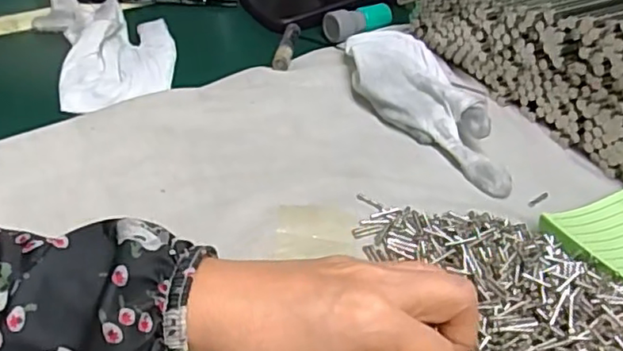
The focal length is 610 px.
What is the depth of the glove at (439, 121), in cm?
43.1
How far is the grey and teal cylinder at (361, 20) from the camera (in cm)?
51.7
